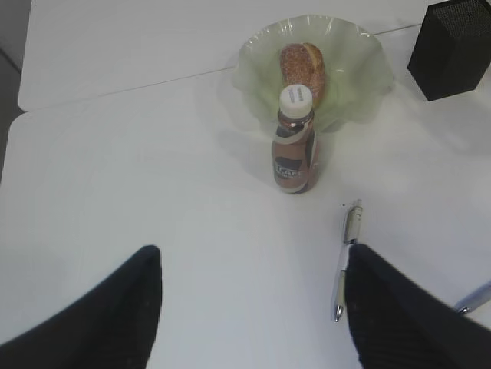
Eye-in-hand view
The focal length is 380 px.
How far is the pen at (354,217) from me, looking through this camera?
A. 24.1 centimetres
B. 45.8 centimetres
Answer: B
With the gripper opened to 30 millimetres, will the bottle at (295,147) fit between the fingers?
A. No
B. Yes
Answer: A
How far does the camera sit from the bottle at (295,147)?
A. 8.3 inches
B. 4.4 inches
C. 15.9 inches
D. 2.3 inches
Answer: C
